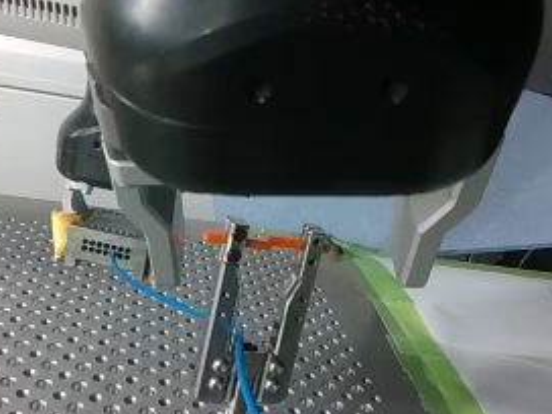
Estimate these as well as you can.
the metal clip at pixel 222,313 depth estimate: 18.9 cm
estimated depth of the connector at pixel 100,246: 33.6 cm
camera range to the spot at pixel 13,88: 101.9 cm
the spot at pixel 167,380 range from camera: 37.6 cm
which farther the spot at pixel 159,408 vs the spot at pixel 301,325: The spot at pixel 159,408
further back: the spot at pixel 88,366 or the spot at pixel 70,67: The spot at pixel 70,67
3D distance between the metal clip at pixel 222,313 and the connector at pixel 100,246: 16.8 cm
